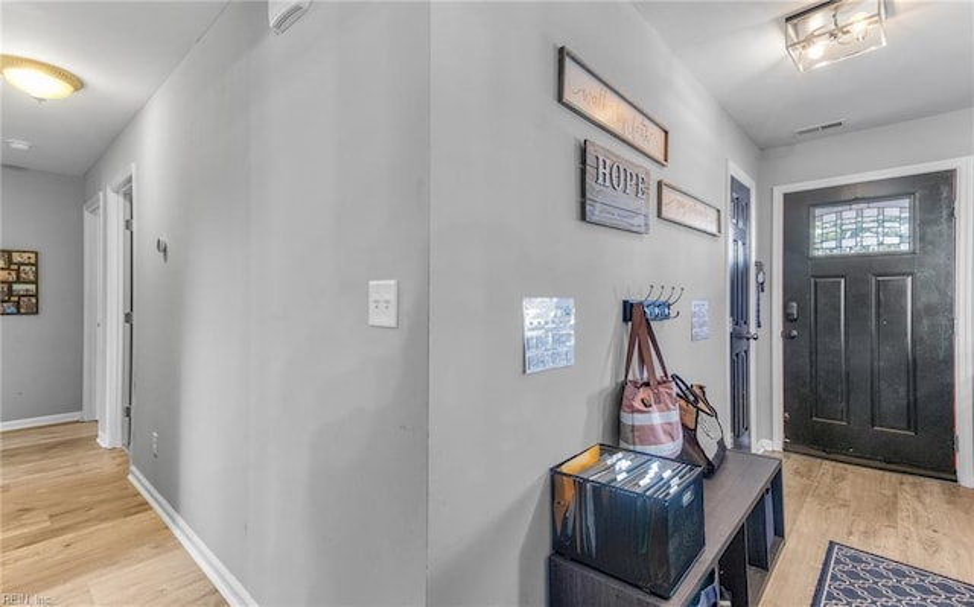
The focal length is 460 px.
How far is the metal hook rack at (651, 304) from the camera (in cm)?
196.0
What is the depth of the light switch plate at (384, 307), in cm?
116.3
